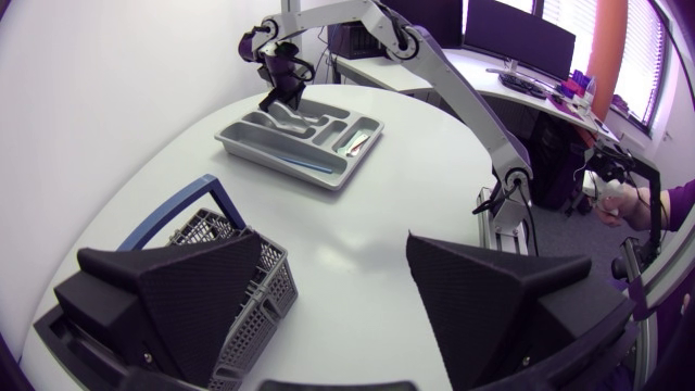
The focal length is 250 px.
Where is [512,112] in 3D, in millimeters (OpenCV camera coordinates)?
(1620, -601, 1811)

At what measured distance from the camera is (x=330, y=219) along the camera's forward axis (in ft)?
1.45

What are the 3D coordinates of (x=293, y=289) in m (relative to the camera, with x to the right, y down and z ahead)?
(-0.059, 0.153, 0.307)

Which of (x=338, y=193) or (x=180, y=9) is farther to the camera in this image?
(x=180, y=9)

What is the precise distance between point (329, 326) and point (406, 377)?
0.13 metres

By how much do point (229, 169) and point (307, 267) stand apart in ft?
1.06

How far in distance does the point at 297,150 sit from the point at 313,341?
0.41m

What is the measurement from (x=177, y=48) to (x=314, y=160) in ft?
1.99

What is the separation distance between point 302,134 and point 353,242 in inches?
13.06

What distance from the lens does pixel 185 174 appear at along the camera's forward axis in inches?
21.42

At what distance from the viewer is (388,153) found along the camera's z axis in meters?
0.59

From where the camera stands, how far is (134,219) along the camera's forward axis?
0.42 metres

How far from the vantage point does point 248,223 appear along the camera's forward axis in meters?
0.43

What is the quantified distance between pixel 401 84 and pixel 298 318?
3.178ft

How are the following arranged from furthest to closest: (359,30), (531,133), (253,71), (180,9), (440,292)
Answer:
1. (531,133)
2. (359,30)
3. (253,71)
4. (180,9)
5. (440,292)

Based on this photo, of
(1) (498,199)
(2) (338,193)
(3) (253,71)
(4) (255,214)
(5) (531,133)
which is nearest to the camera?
(1) (498,199)

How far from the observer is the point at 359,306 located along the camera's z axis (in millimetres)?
318

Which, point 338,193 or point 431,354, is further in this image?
point 338,193

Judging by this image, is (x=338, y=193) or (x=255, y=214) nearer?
(x=255, y=214)

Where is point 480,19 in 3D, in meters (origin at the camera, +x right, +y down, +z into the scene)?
(0.940, -1.039, 1.167)

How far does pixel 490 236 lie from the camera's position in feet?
1.16

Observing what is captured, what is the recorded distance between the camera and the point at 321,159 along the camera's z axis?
547 mm

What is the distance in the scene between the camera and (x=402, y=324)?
293 mm
